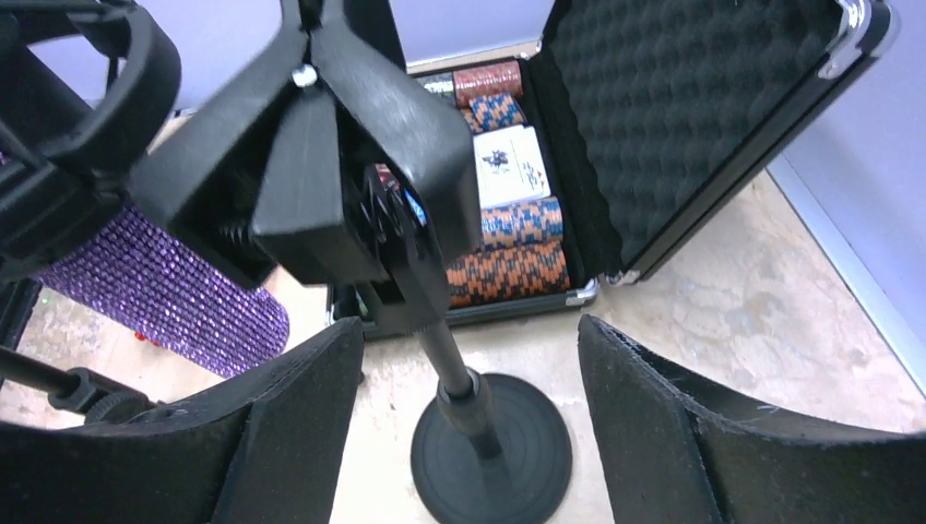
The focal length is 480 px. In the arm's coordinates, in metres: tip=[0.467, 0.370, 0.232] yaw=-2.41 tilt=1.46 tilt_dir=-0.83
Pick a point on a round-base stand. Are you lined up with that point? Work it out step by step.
Round-base stand: pixel (502, 490)
Going straight down, the gripper lands at: (465, 352)
Gap right in the picture ~ 0.002 m
Gap up in the picture ~ -0.001 m
Picture right, in the arm's axes = (cos(yaw), sin(yaw)) = (cos(-2.41), sin(-2.41)) = (-0.744, -0.668)
Picture up, in the arm's axes = (-sin(yaw), cos(yaw)) = (0.668, -0.744)
Move = gap right * picture right + gap up * picture up = 0.002 * (-0.744, -0.668) + (-0.001) * (0.668, -0.744) = (-0.002, -0.001) m
Goal = tip + move = (0.467, 0.370) + (-0.002, -0.001) = (0.465, 0.369) m
Length of the move = sqrt((-0.002)**2 + (-0.001)**2) = 0.002 m
Lined up (within 0.02 m)? 0.002 < 0.02, so yes
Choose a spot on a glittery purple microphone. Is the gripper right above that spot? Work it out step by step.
Glittery purple microphone: pixel (133, 273)
Going straight down, the gripper lands at: (465, 352)
Gap right in the picture ~ -0.087 m
Gap up in the picture ~ 0.008 m
Picture right, in the arm's axes = (cos(yaw), sin(yaw)) = (cos(-2.41), sin(-2.41)) = (-0.744, -0.668)
Picture up, in the arm's axes = (-sin(yaw), cos(yaw)) = (0.668, -0.744)
Move = gap right * picture right + gap up * picture up = -0.087 * (-0.744, -0.668) + 0.008 * (0.668, -0.744) = (0.070, 0.052) m
Goal = tip + move = (0.467, 0.370) + (0.070, 0.052) = (0.537, 0.422) m
Length of the move = sqrt(0.070**2 + 0.052**2) = 0.087 m
Lined up (within 0.02 m)? 0.087 >= 0.02, so no
